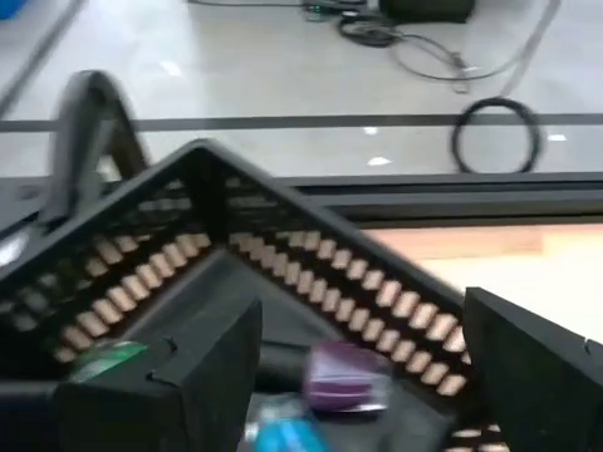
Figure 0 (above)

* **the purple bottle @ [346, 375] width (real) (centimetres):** 3.1
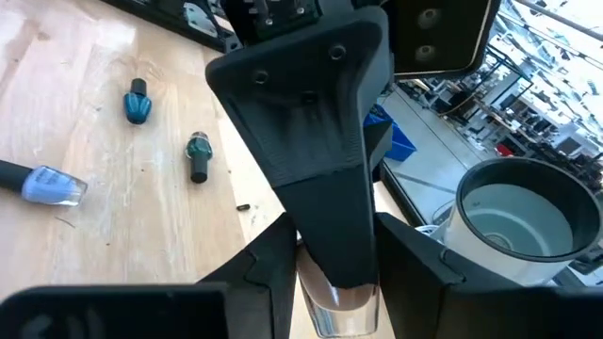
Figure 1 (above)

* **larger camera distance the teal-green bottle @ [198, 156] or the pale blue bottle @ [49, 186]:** teal-green bottle
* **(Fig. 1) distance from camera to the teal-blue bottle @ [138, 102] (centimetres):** 30.2
